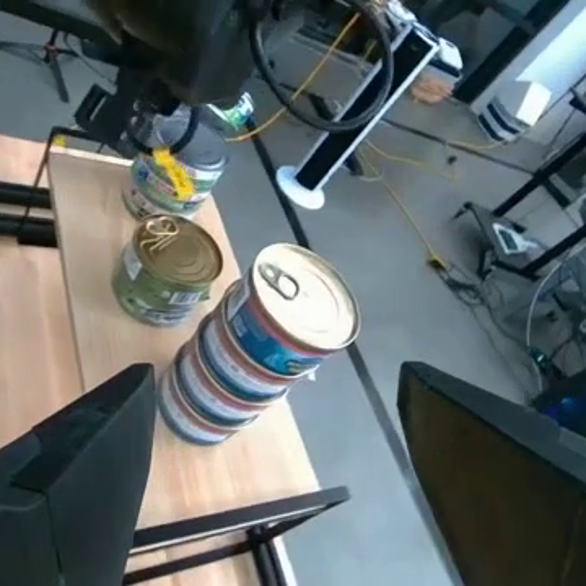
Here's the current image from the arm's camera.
the green-labelled tin at <168, 269> horizontal side vs hand:
Left
finger-to-lid at <306, 295> gap:
0.253 m
fingertip plane to the green-labelled tin at <168, 269>:
0.336 m
